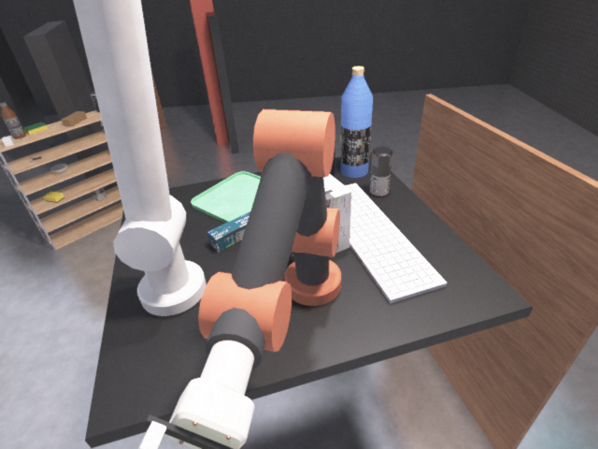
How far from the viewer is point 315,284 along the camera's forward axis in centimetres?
74.9

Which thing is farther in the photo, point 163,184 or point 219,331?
point 163,184

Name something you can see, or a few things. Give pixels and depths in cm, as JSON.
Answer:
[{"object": "bottle", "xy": [356, 126], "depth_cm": 105.9}, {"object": "can", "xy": [380, 171], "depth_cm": 100.9}, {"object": "tray", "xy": [229, 197], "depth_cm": 109.5}, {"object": "keyboard", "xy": [388, 253], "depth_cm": 84.9}]

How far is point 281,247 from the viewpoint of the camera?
1.605ft

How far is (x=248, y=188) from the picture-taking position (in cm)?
113.3

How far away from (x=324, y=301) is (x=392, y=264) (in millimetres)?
181

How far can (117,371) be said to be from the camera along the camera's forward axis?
25.91 inches

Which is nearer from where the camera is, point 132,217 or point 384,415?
point 132,217

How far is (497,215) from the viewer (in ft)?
3.402

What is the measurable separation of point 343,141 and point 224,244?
474 millimetres

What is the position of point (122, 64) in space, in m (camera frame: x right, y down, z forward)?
(-0.234, -0.213, 0.498)

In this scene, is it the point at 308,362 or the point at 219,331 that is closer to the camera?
the point at 219,331

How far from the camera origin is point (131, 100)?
52.7 cm

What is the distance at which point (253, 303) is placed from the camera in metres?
0.459

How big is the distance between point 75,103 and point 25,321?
1.421m

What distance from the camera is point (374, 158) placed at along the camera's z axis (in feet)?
3.284

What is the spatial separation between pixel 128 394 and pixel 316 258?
393 mm

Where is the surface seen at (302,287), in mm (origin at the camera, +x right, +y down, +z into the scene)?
(7, 126, 749)
